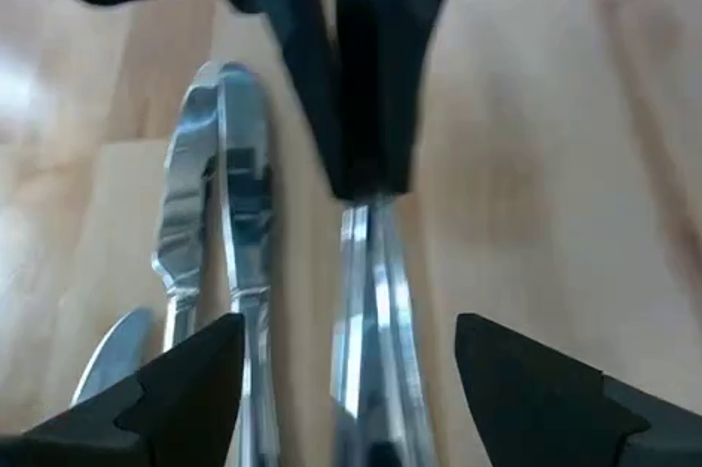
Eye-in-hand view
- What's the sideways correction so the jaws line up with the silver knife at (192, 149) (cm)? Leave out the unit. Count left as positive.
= 5.9
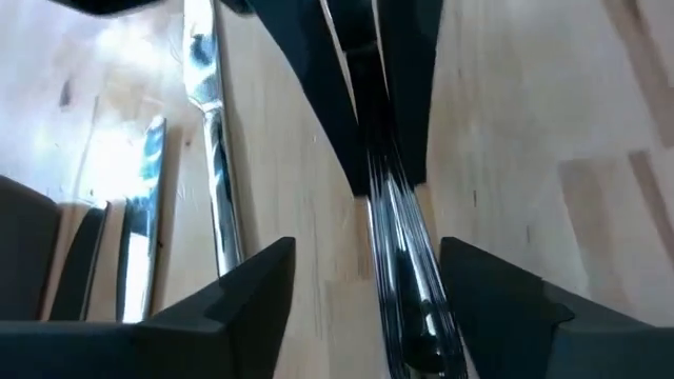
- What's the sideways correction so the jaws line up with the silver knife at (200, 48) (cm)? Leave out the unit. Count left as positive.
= 8.6
